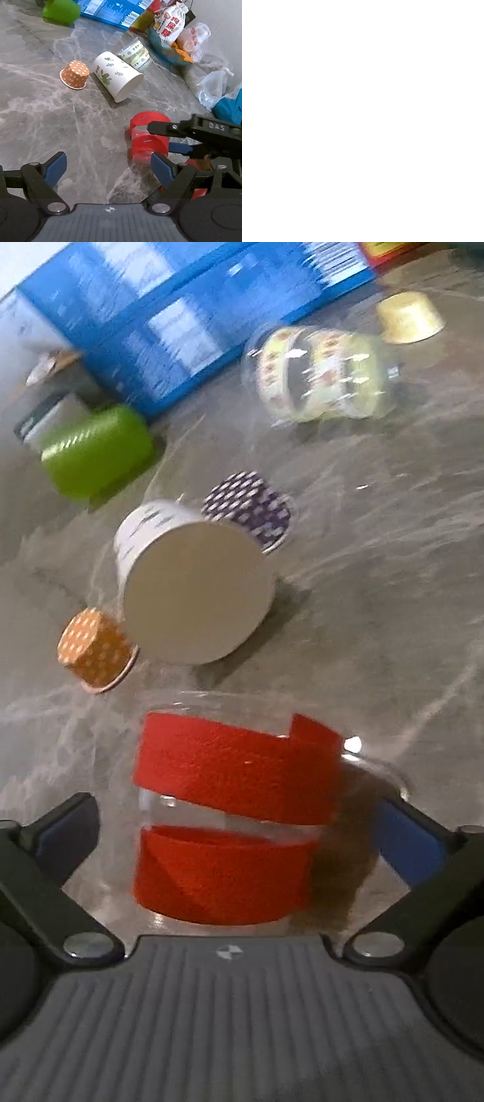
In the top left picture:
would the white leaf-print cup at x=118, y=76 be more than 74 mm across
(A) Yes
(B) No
(B)
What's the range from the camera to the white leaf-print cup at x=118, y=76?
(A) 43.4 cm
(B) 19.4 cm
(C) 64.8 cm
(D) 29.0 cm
(D)
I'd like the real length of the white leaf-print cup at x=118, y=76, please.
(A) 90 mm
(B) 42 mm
(A)
